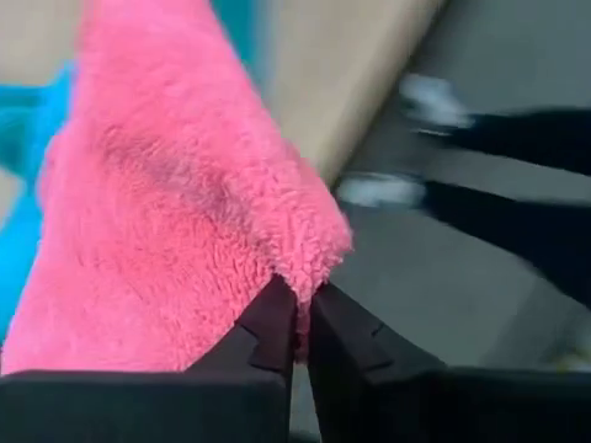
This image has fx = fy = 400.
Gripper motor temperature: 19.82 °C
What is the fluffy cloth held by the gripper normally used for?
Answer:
Drying or wiping things
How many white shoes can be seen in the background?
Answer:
Two
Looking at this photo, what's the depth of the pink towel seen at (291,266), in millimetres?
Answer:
100 mm.
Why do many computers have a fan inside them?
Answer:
A fan moves air over hot parts to keep them from overheating.
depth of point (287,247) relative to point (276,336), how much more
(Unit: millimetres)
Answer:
33 mm.
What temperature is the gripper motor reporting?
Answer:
19.82 °C
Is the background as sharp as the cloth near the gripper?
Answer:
No, the background is quite blurry while the cloth near the gripper is fairly sharp.
